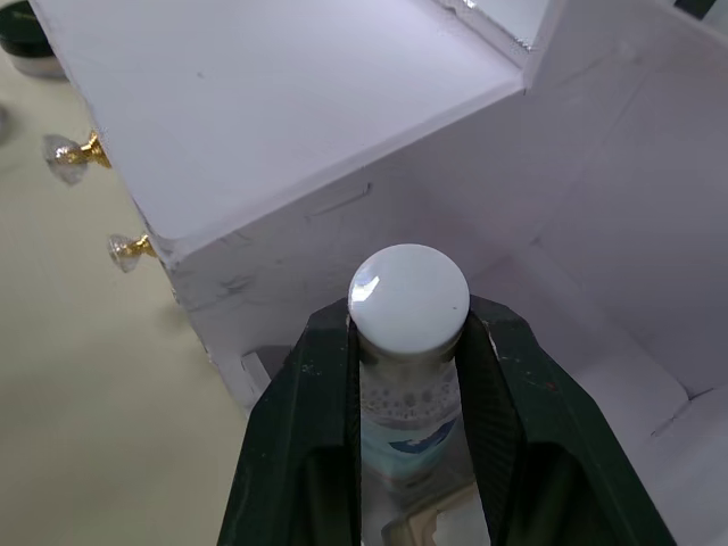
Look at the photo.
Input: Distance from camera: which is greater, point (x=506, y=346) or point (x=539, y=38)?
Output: point (x=539, y=38)
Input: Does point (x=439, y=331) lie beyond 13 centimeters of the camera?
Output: no
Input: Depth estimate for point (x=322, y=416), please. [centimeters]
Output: 6.3 centimeters
